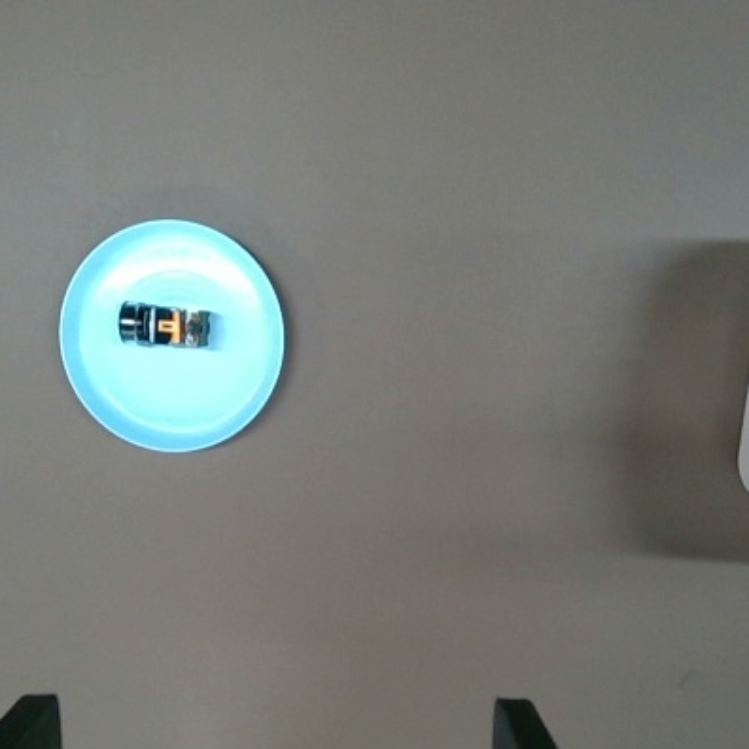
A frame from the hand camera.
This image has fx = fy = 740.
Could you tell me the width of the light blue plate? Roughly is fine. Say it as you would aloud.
Eighteen centimetres.
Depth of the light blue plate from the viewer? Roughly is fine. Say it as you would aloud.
Sixty-one centimetres.
